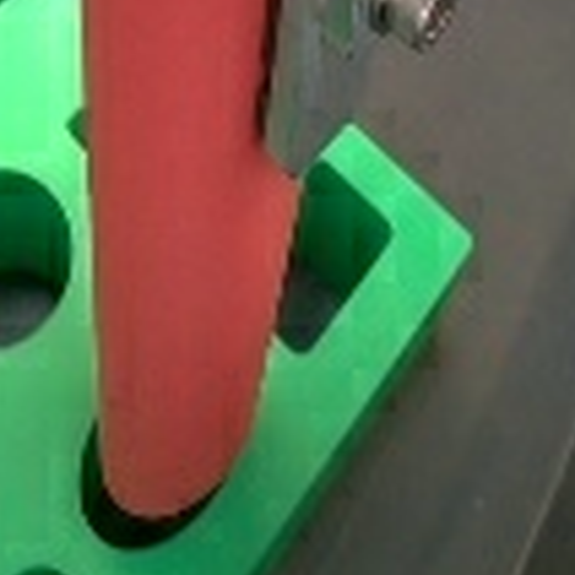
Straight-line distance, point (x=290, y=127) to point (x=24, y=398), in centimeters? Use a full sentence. The 3D distance between point (x=290, y=127) and point (x=24, y=398) comes to 14.3 centimeters.
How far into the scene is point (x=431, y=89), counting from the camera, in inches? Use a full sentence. The estimated depth of point (x=431, y=89) from the camera is 15.2 inches.
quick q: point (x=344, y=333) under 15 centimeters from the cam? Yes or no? no
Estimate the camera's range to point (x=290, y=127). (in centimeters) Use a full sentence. The camera sees point (x=290, y=127) at a depth of 13.8 centimeters.
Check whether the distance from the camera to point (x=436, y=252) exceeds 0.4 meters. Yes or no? no
